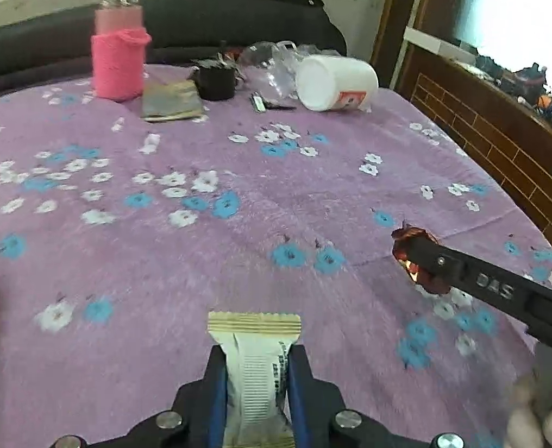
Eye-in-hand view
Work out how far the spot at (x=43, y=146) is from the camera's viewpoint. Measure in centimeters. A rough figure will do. about 33 centimeters
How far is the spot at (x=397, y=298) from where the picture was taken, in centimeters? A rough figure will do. about 25 centimeters
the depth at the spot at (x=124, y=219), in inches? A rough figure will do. about 10 inches
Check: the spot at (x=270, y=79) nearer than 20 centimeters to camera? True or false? false
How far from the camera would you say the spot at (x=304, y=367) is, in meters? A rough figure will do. about 0.10 meters
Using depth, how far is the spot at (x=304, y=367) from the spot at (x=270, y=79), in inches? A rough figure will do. about 18 inches
